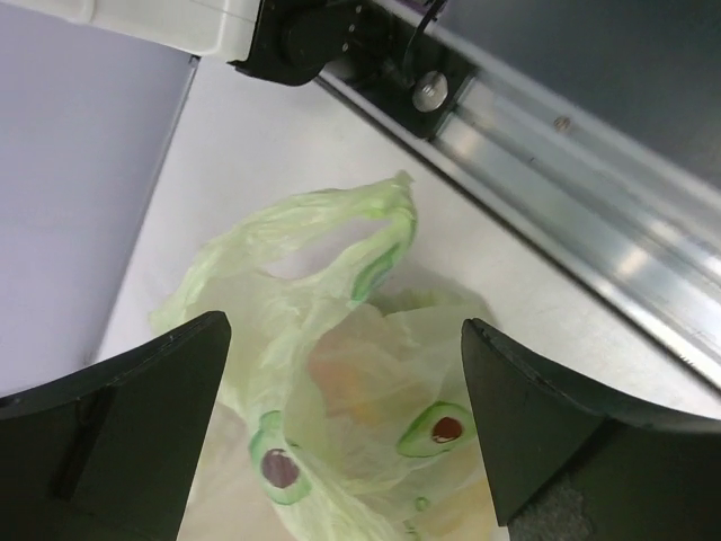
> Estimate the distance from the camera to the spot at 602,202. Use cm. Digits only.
29.5
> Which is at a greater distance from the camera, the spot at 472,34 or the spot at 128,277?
spot at 128,277
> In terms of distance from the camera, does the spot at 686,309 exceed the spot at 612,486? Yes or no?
yes
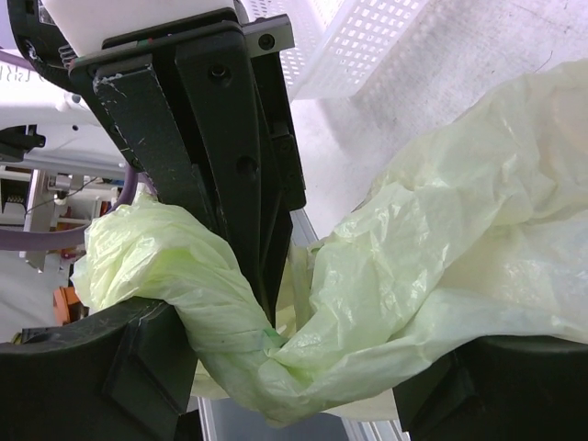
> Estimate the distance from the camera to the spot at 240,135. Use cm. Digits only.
12.6
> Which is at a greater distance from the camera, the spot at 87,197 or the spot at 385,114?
spot at 87,197
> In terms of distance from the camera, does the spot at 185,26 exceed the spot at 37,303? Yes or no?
no
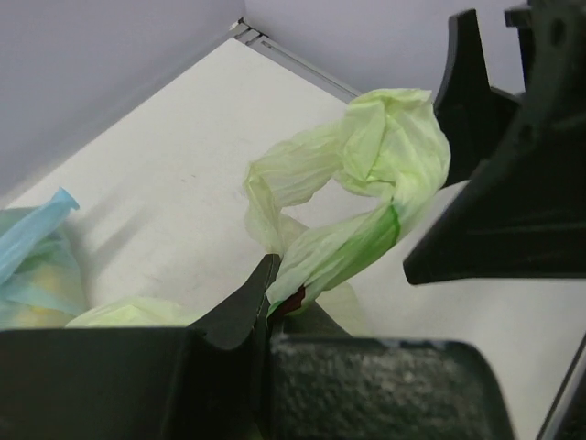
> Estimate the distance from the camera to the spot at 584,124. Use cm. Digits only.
12.5
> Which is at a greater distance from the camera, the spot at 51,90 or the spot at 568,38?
spot at 51,90
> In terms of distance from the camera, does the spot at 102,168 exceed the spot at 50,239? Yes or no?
yes
